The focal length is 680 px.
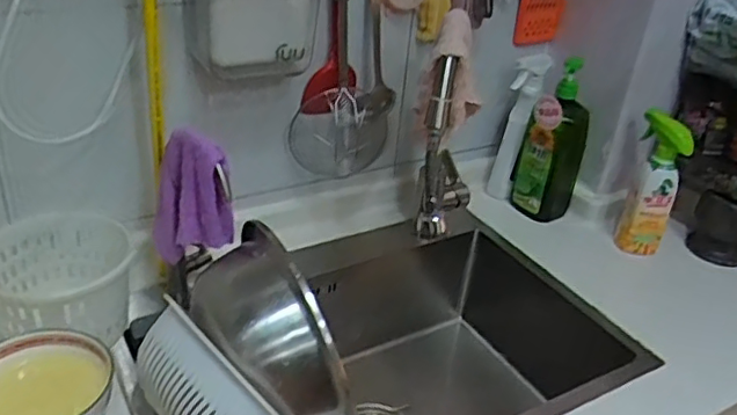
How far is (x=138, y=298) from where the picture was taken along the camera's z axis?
94.4cm

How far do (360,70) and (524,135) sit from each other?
12.64 inches

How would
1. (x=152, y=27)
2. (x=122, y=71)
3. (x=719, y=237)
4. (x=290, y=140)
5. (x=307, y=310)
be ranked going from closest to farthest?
1. (x=307, y=310)
2. (x=152, y=27)
3. (x=122, y=71)
4. (x=290, y=140)
5. (x=719, y=237)

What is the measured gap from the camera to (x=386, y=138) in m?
1.133

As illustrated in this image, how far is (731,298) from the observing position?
1.113 meters

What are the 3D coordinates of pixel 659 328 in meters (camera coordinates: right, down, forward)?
(0.498, 0.207, 1.159)

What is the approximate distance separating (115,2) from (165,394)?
44.5 cm

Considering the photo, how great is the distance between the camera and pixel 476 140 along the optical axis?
1319 mm

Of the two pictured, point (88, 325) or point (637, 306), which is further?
point (637, 306)

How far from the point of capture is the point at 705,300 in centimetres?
113.3

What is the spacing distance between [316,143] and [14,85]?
0.418 metres

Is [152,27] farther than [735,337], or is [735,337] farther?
[735,337]

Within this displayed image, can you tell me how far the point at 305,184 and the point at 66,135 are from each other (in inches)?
14.85

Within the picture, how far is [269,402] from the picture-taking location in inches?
25.69

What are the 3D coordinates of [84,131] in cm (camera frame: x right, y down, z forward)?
(-36.0, -9.6, 85.9)

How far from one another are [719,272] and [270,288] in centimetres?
81.1

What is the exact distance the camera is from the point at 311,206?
1.137 m

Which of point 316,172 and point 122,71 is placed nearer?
point 122,71

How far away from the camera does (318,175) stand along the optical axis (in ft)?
3.557

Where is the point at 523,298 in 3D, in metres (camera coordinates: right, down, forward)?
(0.257, 0.151, 1.128)

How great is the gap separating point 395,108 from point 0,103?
568 millimetres

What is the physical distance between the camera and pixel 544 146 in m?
1.159

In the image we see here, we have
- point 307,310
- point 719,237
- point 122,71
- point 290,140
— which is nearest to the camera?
point 307,310
